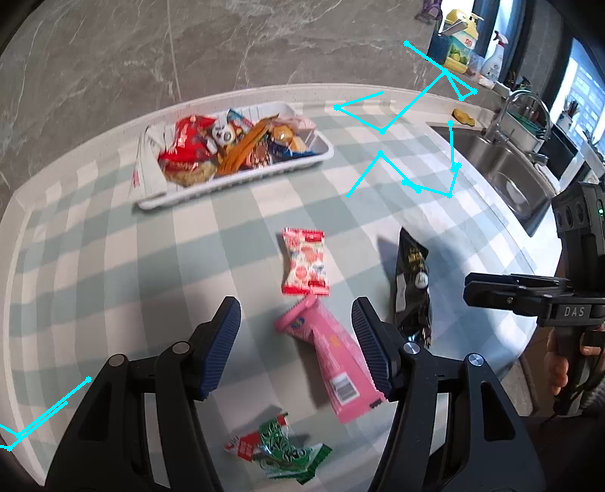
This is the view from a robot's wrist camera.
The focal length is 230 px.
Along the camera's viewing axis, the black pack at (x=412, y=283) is 21.7 centimeters out.
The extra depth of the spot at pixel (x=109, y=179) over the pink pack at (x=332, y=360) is 13.9 centimeters.
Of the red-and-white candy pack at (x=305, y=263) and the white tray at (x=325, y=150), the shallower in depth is the red-and-white candy pack.
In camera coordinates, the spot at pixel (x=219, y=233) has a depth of 26.5 centimeters.
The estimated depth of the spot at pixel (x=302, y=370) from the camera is 19.1 centimeters.
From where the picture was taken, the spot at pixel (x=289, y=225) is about 28.0 centimeters away.
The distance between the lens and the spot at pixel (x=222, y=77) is 33.8 centimeters.
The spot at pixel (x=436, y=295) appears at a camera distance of 24.3 centimeters.
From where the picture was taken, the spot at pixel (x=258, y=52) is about 32.2 centimeters away.
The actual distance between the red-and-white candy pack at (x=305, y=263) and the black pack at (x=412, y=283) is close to 11.4 centimeters.
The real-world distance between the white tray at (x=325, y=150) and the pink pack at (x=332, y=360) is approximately 28.4 centimeters.
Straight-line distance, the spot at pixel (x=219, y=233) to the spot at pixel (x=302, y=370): 17.6 centimeters.
